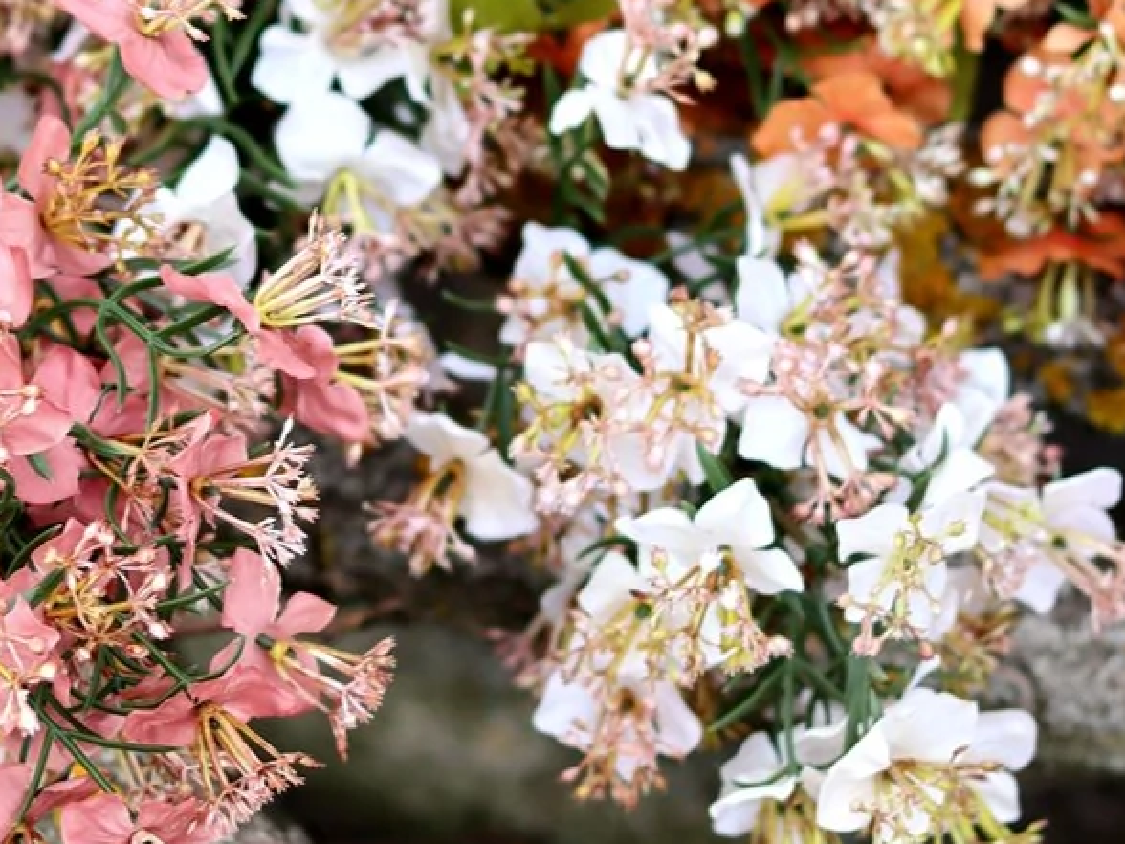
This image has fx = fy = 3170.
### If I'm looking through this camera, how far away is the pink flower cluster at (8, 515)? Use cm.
44.0 cm from the camera.

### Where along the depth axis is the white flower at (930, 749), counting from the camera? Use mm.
471 mm.

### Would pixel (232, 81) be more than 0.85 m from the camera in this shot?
Nope.

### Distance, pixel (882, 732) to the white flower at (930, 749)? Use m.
Close to 0.010 m.

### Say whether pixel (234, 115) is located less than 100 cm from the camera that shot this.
Yep.

